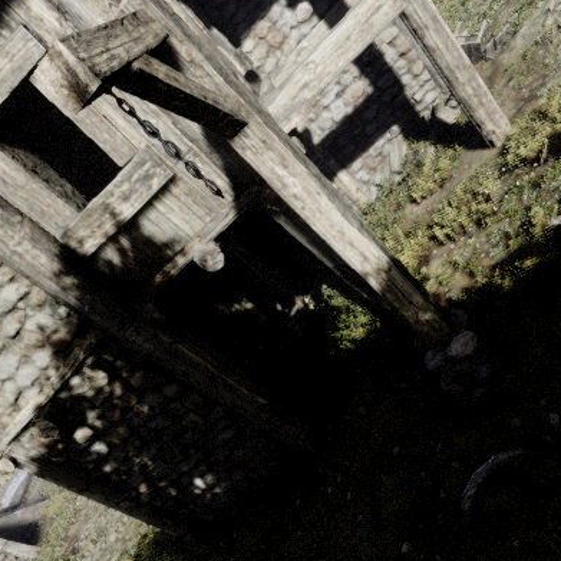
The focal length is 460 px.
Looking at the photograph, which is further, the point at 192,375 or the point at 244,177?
the point at 192,375

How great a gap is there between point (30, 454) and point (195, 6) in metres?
6.88

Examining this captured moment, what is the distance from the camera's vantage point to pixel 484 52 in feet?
30.0

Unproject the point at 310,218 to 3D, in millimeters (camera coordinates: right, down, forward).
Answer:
(268, -470, 3731)

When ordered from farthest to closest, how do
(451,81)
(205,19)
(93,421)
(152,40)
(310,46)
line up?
(310,46), (205,19), (451,81), (93,421), (152,40)

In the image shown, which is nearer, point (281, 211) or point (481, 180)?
point (281, 211)

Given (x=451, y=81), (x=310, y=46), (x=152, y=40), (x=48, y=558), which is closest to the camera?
(x=152, y=40)

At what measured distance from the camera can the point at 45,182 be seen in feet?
16.5

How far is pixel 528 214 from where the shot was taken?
5153mm

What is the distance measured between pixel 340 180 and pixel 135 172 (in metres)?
5.49

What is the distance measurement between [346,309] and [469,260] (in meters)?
2.33

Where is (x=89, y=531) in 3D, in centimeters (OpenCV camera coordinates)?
(-494, 667, 1225)

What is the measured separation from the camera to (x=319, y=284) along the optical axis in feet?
32.5

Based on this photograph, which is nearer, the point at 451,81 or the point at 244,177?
the point at 244,177

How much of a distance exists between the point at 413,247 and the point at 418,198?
1.36m

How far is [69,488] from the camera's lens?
259 inches

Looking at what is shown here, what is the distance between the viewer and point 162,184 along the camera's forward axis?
4840mm

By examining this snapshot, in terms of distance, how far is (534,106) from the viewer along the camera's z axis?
267 inches

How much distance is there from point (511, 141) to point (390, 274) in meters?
3.78

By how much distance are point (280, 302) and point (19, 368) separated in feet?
14.8

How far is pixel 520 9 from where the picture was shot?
876 cm

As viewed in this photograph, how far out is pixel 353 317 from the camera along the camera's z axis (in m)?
7.61

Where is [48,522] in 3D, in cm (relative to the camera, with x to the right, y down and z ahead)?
(-727, 779, 1504)
